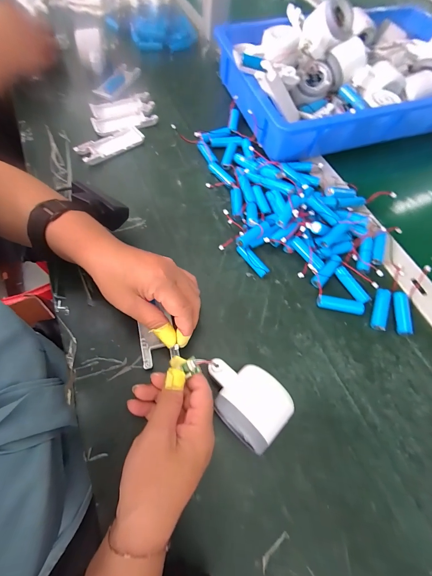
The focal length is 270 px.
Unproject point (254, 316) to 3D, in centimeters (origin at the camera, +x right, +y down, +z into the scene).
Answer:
(4.4, 3.3, 32.9)

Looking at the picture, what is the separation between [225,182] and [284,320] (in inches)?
8.66

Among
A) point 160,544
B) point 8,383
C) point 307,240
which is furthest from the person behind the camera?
point 307,240

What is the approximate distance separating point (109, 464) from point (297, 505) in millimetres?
178

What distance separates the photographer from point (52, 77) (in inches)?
19.06

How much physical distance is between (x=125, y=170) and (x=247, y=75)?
0.751 ft

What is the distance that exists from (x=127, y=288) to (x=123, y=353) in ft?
0.298

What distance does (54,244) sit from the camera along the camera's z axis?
0.271m

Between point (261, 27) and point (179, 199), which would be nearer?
point (179, 199)

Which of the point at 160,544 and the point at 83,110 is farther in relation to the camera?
the point at 83,110

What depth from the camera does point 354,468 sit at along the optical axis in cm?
26.9

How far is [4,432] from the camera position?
215mm

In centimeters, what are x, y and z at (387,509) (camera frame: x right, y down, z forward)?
(15.4, 20.1, 25.7)

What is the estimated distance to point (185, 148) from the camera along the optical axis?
44.1cm

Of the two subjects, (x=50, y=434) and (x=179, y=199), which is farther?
(x=179, y=199)

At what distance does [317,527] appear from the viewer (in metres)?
0.247

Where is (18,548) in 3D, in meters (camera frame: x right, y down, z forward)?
(-0.140, 0.181, 0.185)

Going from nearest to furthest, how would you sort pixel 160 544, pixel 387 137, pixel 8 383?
pixel 160 544
pixel 8 383
pixel 387 137

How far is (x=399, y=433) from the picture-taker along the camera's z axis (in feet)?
0.938

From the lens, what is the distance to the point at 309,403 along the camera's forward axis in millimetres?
289

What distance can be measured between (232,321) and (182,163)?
0.885 ft

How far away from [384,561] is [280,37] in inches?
25.26

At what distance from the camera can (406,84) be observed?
1.479 ft
